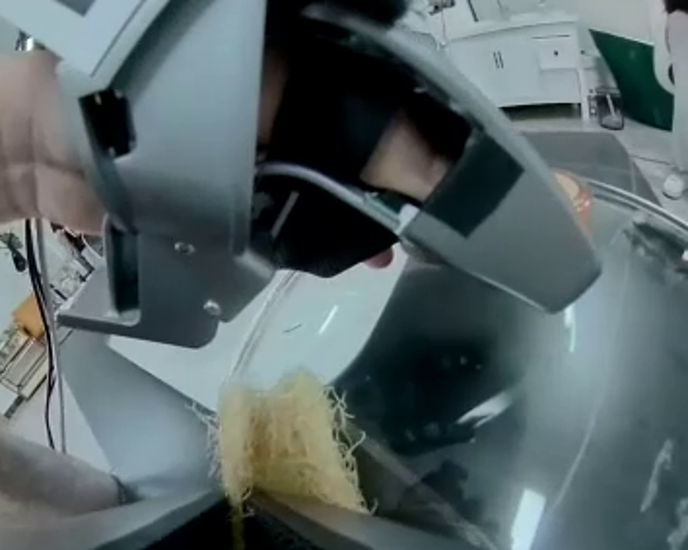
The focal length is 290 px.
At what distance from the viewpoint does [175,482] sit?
0.435ft

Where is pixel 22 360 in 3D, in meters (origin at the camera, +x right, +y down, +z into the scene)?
(-3.699, 0.811, 1.984)

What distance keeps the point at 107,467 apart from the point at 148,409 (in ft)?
0.212

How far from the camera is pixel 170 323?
0.095 metres

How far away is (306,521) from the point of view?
0.173 feet

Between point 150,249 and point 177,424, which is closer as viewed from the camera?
point 150,249

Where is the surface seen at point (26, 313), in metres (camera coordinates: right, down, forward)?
(-3.541, 0.230, 2.066)

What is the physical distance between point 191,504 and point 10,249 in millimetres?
4175

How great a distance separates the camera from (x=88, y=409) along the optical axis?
0.703 feet

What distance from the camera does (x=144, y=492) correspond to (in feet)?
0.423

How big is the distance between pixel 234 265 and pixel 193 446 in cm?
14.3

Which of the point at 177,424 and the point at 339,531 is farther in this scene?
the point at 177,424

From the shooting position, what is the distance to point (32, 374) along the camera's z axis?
203.6 cm

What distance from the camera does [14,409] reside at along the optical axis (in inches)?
69.78

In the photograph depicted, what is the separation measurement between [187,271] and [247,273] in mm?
21

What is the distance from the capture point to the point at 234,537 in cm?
5.9

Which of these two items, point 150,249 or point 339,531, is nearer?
point 339,531

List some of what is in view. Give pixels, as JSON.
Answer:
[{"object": "scrubber", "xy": [286, 440]}]
